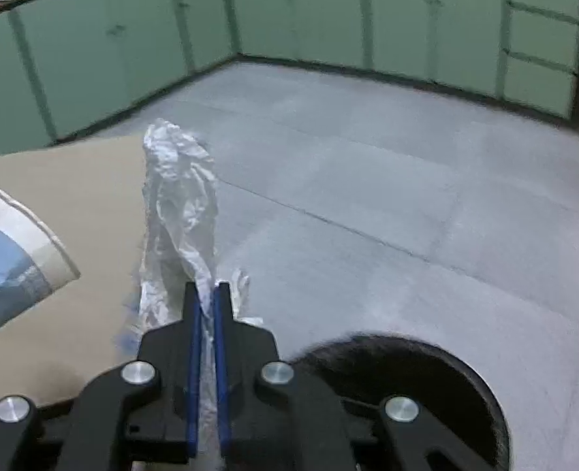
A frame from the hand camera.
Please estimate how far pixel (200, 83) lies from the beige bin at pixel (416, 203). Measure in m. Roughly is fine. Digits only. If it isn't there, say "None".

None

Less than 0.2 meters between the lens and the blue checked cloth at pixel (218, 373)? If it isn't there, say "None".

None

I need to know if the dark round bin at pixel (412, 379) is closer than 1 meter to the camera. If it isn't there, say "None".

Yes.

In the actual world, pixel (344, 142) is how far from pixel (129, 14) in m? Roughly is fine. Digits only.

1.2

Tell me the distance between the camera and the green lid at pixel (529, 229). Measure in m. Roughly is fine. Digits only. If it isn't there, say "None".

None

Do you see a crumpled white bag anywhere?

Yes.

